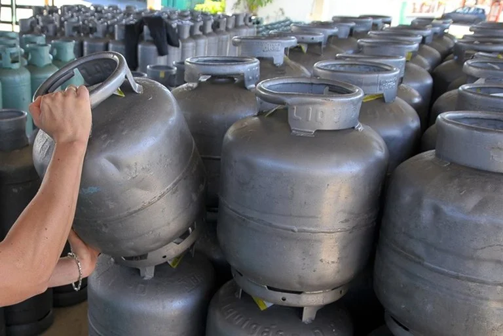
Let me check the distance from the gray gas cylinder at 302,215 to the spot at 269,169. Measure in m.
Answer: 0.11
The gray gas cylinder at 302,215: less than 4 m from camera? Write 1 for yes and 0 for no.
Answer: 1
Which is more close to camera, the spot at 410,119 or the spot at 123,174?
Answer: spot at 123,174
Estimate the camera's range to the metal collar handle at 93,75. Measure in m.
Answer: 1.86
